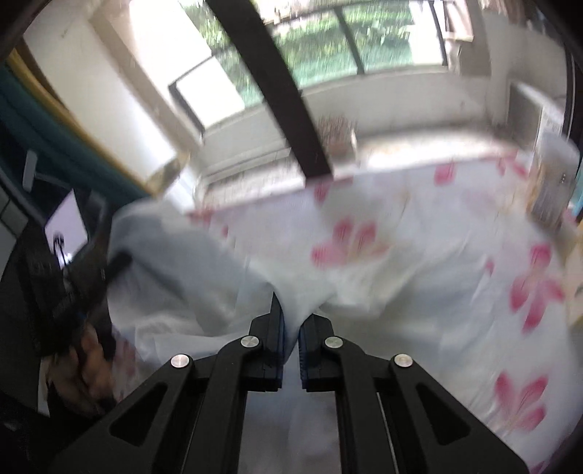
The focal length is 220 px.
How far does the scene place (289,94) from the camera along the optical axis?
0.31m

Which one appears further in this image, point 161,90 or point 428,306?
point 161,90

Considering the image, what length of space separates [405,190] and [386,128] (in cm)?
158.9

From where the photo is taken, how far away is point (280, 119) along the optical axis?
0.35 metres

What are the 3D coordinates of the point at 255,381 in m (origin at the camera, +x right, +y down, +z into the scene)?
(-0.012, 0.048, 0.067)

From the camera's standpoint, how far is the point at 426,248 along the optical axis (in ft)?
0.73

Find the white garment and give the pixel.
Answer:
(204,277)

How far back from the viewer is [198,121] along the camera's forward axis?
1.73 meters

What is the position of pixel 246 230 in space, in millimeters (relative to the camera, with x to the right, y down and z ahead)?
(-72, -18, 369)

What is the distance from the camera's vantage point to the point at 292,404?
17.7cm

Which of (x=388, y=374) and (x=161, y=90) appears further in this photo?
(x=161, y=90)

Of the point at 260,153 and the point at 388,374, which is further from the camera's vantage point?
the point at 260,153

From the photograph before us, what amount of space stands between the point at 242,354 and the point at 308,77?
1.85 metres

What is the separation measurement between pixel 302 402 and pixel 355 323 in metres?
0.09

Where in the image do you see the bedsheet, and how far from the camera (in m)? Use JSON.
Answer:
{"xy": [419, 226], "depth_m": 0.240}

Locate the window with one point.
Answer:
(328, 40)

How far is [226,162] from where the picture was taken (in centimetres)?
198.4

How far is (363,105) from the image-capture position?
1.39 meters

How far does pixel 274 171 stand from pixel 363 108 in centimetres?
87.1

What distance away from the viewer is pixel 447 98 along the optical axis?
3.755ft
